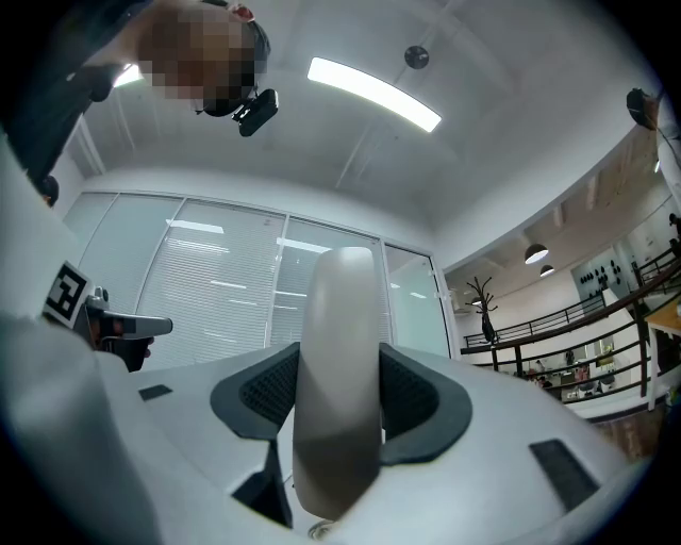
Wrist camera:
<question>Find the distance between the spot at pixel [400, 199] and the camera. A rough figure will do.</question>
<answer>238cm</answer>
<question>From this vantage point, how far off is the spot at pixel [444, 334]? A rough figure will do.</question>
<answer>170cm</answer>
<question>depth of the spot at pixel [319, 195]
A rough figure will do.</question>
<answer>176cm</answer>
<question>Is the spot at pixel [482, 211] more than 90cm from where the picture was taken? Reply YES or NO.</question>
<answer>YES</answer>
